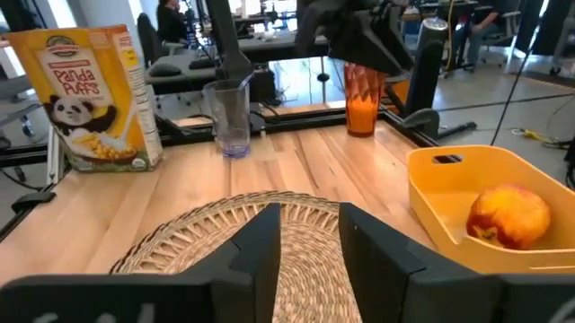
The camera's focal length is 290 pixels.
depth check: the surface at 92,264 vs the surface at 481,66, which is farther
My answer is the surface at 481,66.
What's the depth of the surface at 152,146 in this frame?
I'd estimate 0.547 m.
Estimate how far from the lens the surface at 242,212 is.
I'd say 0.437 m.
Between the surface at 242,212 and the surface at 234,161, what's the distance?
Looks like 0.172 m.
which of the surface at 234,161 and the surface at 127,220 does the camera see from farther away
The surface at 234,161 is farther.
How far away does the surface at 366,164 sit from the point where this was shot?
It's about 0.545 m away.
The surface at 152,146 to the surface at 92,264, how far?
Just about 0.241 m.
